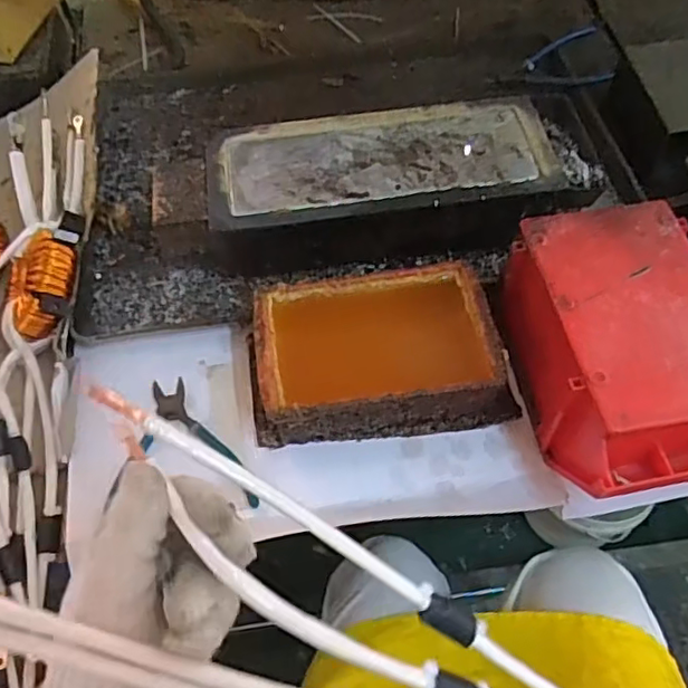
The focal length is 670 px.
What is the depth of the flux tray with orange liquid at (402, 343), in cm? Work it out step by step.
Opposite edges: (252, 374), (501, 340)
Physical span ≈ 22.3 cm
Apparent span = sqrt((501 - 252)^2 + (374 - 340)^2) = 251 px
Distance = focal length * physical span / apparent span = 670 * 22.3 / 251 = 59.5 cm
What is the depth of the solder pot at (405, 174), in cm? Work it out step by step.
Opposite edges: (207, 207), (597, 159)
Physical span ≈ 40.5 cm
Apparent span = sqrt((597 - 207)^2 + (207 - 159)^2) = 393 px
Distance = focal length * physical span / apparent span = 670 * 40.5 / 393 = 69.0 cm
